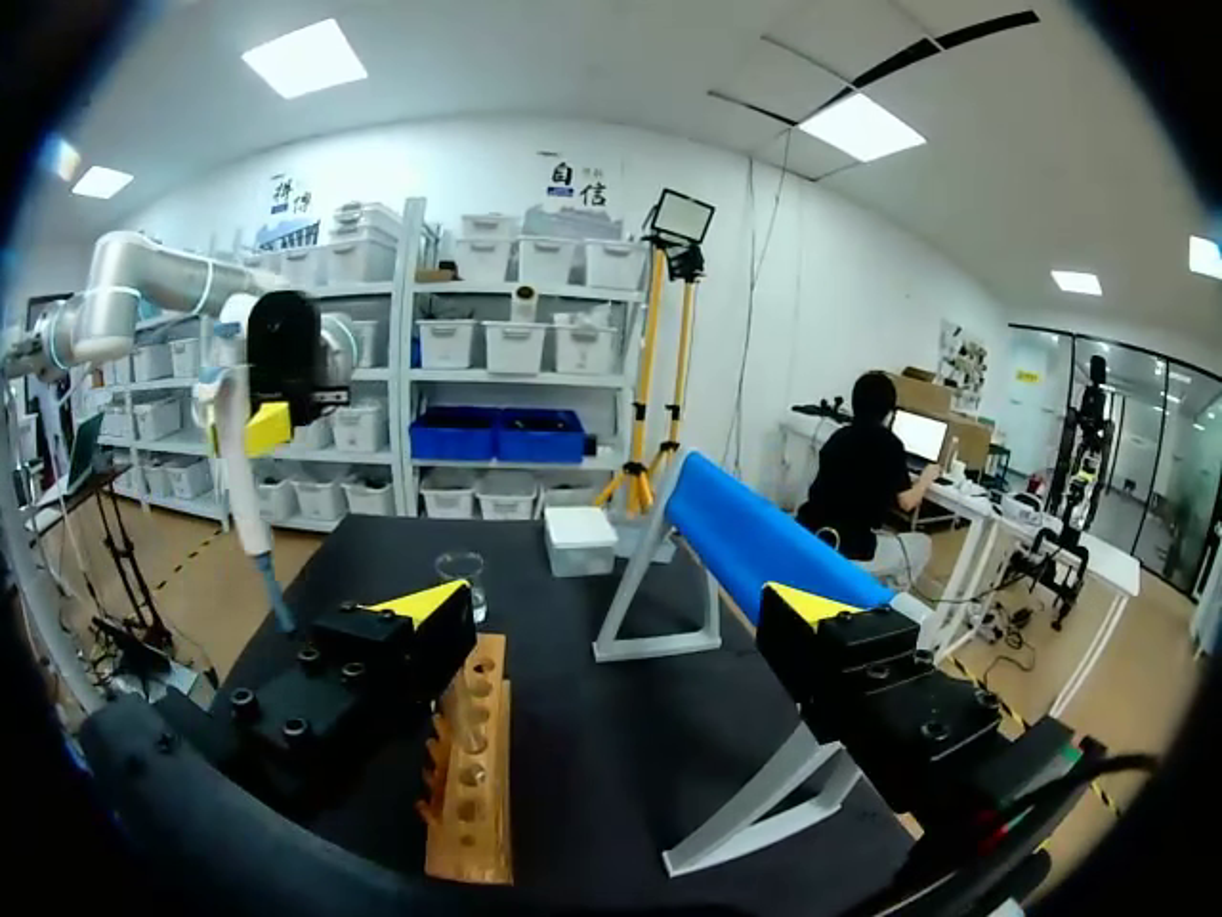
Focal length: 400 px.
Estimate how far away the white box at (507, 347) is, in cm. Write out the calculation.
Actual size ≈ 25.2 cm
Endpoints: (487, 347), (543, 347)
Size in pixels = 543 - 487 = 56 px
Depth = focal length × actual size / size in pixels = 400 × 25.2 / 56 = 180.0 cm
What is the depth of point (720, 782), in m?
0.269
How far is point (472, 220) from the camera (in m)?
1.660
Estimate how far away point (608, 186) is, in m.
2.126
